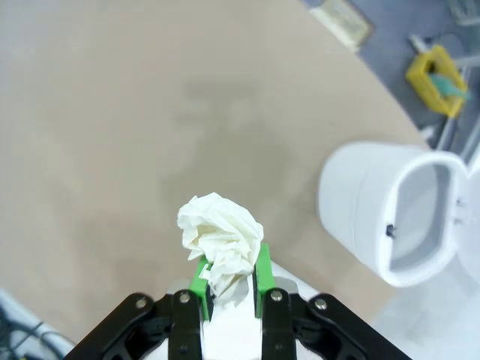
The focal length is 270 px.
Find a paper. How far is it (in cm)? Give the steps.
Pixel: (220, 230)
Endpoints: (195, 197), (246, 275)
Apparent size = √((246 - 195)² + (275 - 197)²) = 93 px
Actual size ≈ 4.5 cm
Distance = focal length · actual size / apparent size = 270 · 4.5 / 93 = 13.1 cm
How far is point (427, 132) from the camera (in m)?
1.344
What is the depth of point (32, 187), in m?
0.280
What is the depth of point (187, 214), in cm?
12.3
